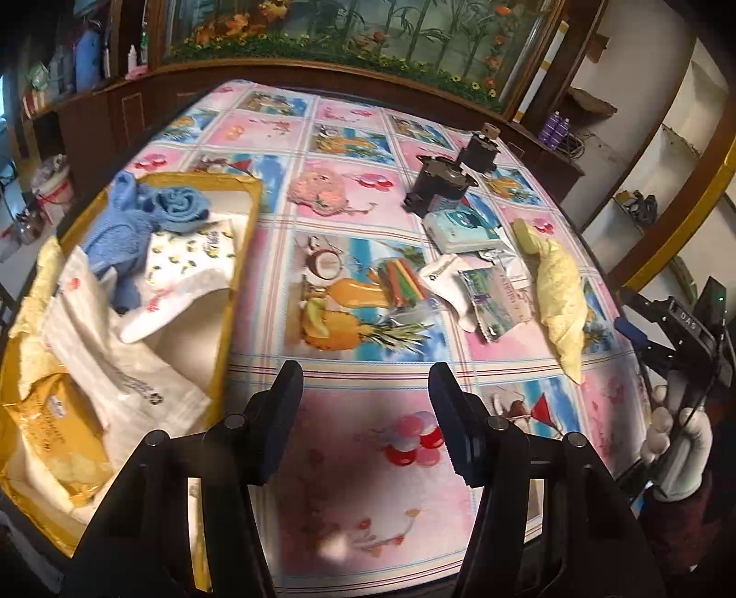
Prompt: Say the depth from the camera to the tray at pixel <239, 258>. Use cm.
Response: Approx. 16.1 centimeters

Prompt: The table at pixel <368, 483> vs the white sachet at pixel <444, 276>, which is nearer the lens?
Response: The table

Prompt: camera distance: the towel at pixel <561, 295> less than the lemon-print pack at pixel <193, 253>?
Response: No

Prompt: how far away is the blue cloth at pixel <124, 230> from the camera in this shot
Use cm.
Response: Approx. 14.2 centimeters

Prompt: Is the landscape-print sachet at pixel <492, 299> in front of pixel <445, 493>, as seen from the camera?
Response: No

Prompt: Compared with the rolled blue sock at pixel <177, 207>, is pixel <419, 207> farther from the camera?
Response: Yes

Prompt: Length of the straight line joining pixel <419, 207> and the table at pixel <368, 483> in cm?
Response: Approx. 26.9 centimeters

